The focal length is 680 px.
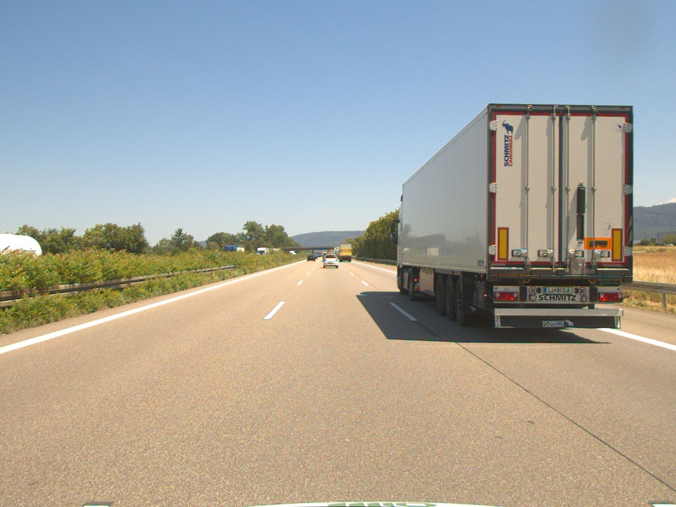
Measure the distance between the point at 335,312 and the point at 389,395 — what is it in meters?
10.6

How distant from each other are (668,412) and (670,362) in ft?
11.5

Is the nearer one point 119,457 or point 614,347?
point 119,457

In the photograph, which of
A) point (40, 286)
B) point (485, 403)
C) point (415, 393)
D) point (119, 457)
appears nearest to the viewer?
point (119, 457)

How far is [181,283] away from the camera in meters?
28.3

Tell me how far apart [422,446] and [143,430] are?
2404 millimetres

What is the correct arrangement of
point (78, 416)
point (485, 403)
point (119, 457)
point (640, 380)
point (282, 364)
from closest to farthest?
point (119, 457) < point (78, 416) < point (485, 403) < point (640, 380) < point (282, 364)

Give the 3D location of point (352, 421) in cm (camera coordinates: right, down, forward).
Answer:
(14, 147, 626)

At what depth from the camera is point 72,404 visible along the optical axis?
6992 millimetres

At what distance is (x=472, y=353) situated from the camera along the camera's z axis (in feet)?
34.8

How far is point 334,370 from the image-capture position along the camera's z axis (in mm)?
8984

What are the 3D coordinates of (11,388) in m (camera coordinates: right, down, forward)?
(-3.72, 1.47, 7.84)

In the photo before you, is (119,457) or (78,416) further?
(78,416)

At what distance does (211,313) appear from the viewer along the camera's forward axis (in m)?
17.5

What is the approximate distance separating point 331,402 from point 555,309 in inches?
284

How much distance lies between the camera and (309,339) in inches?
484

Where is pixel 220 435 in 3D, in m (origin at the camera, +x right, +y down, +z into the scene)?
(-0.98, 1.46, 5.74)

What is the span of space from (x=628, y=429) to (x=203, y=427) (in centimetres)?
376

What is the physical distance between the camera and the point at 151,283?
77.5ft

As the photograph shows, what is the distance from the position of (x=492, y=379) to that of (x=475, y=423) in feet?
7.80

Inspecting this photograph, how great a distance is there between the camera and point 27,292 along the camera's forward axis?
1480 cm

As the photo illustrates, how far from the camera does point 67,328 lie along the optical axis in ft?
45.0

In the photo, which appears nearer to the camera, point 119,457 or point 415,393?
point 119,457
